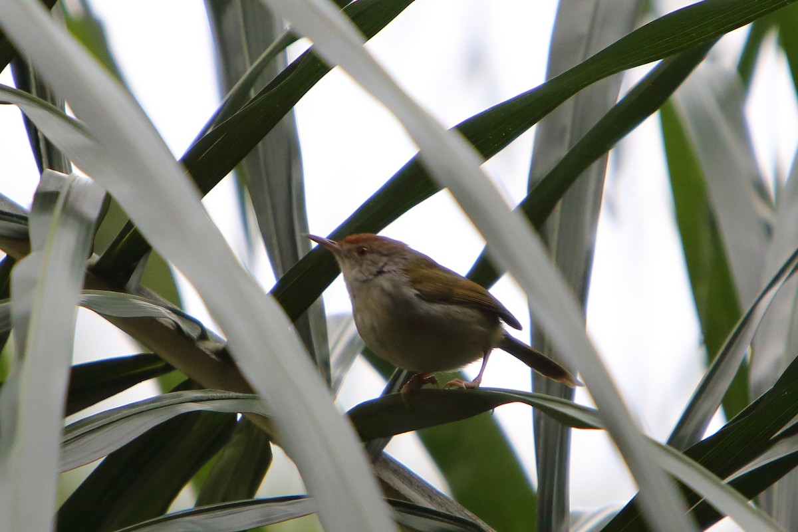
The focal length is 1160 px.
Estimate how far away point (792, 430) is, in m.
0.262
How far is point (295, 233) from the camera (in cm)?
31.3
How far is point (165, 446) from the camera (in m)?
0.291
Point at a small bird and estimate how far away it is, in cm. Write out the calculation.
Position in the image: (425, 312)
Edges: (306, 235), (574, 386)
Size in the image = sqrt((574 - 306)^2 + (386 - 235)^2) = 308 px
True size: about 10.8 cm
Distance = focal length * true size / size in the image = 1160 * 10.8 / 308 = 40.7 cm
